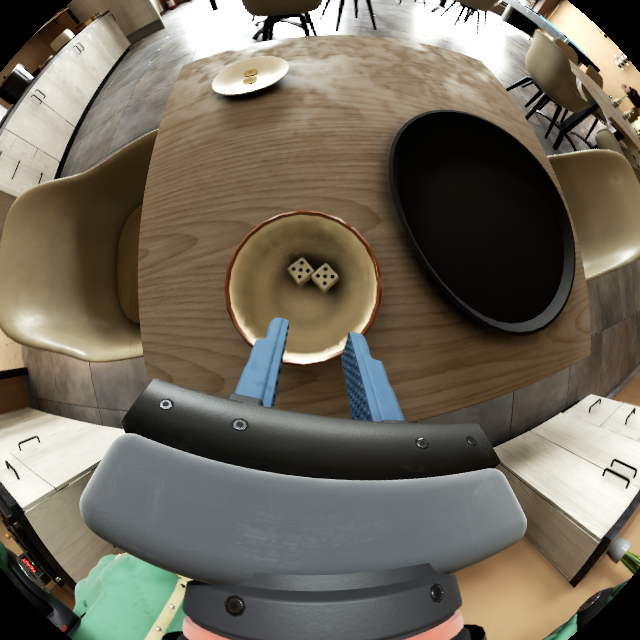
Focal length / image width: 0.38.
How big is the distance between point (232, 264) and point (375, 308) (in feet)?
0.41

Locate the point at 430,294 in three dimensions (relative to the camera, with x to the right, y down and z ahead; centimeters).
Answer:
(12.7, -2.9, 25.9)

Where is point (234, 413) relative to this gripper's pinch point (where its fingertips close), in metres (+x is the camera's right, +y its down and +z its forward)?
(-0.020, 0.012, -0.095)

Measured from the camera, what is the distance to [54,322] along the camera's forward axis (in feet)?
1.11

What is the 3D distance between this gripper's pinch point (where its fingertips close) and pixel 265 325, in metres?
0.10

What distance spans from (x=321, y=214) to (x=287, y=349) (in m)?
0.12

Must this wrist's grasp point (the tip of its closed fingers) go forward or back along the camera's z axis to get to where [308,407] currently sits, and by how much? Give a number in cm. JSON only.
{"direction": "forward", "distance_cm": 10.7}

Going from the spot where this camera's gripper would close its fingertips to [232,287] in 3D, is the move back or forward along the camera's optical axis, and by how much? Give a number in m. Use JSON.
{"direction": "forward", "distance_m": 0.048}

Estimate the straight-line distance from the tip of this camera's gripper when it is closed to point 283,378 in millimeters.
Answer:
125

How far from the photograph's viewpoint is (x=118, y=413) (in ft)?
3.25

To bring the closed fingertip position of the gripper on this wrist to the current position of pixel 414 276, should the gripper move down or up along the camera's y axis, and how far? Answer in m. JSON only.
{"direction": "up", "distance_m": 0.061}

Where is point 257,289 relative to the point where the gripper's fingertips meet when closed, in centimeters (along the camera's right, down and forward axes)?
(-6.0, -4.3, 8.5)

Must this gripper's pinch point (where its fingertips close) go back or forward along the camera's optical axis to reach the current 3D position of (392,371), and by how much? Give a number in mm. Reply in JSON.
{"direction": "forward", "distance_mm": 106}

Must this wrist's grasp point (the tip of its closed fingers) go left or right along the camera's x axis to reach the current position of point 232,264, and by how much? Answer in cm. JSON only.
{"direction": "left", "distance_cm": 7.2}

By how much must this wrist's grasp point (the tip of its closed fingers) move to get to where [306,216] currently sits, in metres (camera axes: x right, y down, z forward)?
(-0.009, -0.101, 0.044)

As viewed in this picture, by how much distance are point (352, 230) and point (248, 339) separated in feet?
0.41

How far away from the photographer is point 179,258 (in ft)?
0.86

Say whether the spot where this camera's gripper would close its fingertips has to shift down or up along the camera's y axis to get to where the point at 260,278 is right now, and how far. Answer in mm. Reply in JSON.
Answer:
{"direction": "up", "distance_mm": 54}

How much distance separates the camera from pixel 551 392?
967mm

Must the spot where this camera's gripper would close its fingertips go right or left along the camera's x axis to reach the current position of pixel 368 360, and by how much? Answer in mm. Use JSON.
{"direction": "right", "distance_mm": 27}
